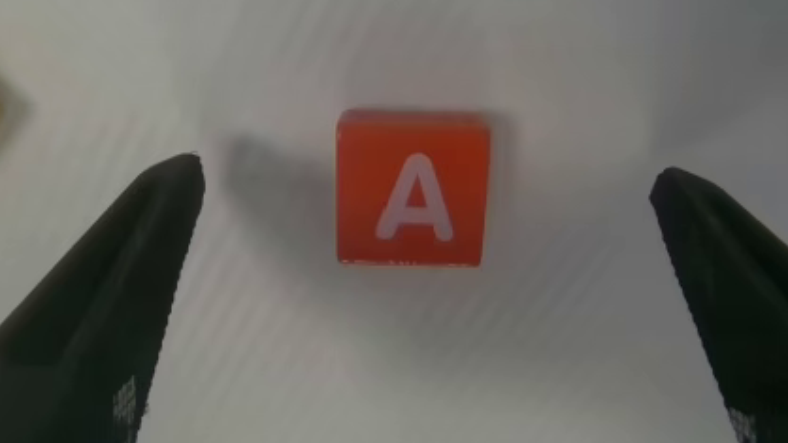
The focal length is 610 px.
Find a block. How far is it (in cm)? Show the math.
Pixel: (415, 187)
Edges: (336, 187), (487, 187)
Span in pixels = 487 − 336 = 151 px
Actual span ≈ 3.0 cm
Distance from the camera = focal length × actual span ÷ span in pixels = 610 × 3.0 ÷ 151 = 12.1 cm
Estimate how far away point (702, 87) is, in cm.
13.0
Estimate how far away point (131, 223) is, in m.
0.101
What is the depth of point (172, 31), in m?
0.128
